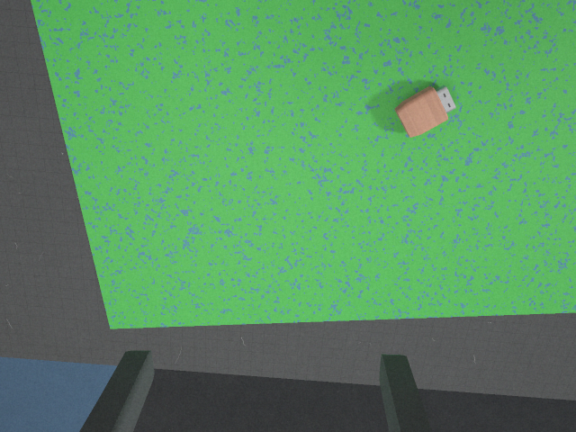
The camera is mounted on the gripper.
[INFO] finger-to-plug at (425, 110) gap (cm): 18.9
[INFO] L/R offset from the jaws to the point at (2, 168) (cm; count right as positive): -18.0
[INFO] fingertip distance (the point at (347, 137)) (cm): 18.2
